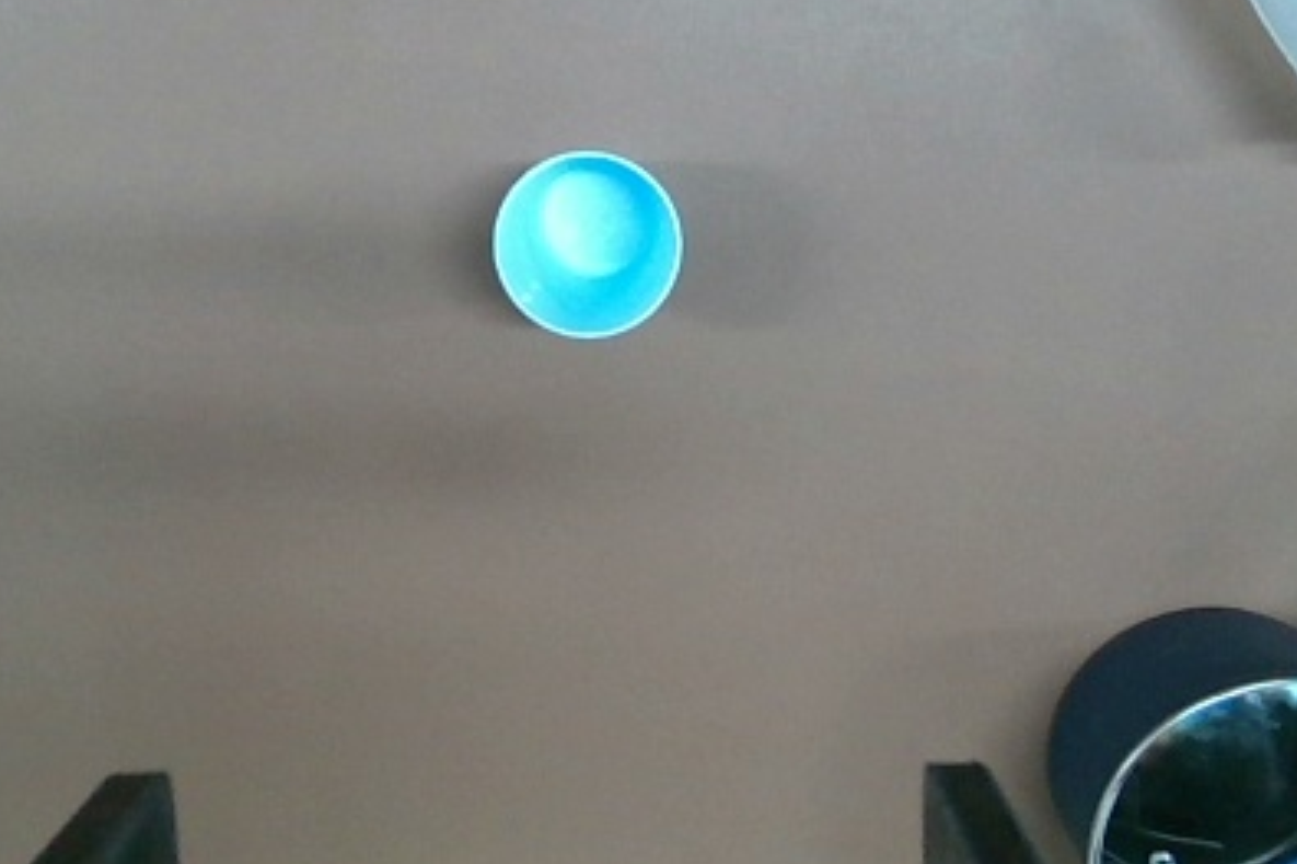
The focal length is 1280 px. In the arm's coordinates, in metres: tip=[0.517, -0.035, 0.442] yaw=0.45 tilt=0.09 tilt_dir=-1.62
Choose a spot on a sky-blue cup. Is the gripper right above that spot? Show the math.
Sky-blue cup: at (589, 231)
Going straight down, the gripper lands at: (645, 272)
Offset right in the picture ≈ -0.027 m
Offset up in the picture ≈ 0.016 m
Picture right, in the arm's axes = (cos(yaw), sin(yaw)) = (cos(0.45), sin(0.45)) = (0.900, 0.435)
Picture up, in the arm's axes = (-sin(yaw), cos(yaw)) = (-0.435, 0.900)
Move = offset right · picture right + offset up · picture up = -0.027 · (0.900, 0.435) + 0.016 · (-0.435, 0.900) = (-0.031, 0.003) m
New position = tip + move = (0.517, -0.035) + (-0.031, 0.003) = (0.486, -0.032) m
Length of the move = √((-0.031)² + 0.003²) = 0.031 m
Lined up (within 0.02 m)? 0.031 ≥ 0.02, so no
